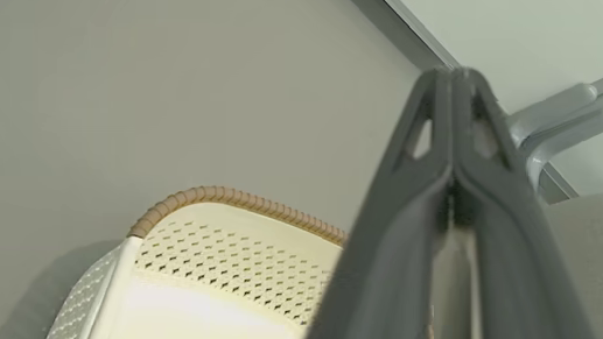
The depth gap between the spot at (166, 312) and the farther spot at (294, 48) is 8.5 inches.
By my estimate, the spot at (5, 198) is 20.8 inches from the camera.
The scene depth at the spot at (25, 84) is 22.0 inches.
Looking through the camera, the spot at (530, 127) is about 36.0 inches away.
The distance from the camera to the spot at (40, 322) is 20.6 inches.
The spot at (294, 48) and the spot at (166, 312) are 14.5 inches apart.
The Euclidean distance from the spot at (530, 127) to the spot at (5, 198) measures 28.7 inches.
